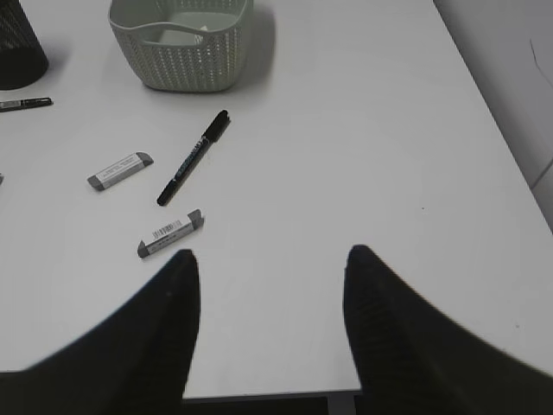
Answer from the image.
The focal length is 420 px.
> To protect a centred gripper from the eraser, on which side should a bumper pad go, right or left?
left
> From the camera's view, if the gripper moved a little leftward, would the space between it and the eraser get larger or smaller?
smaller
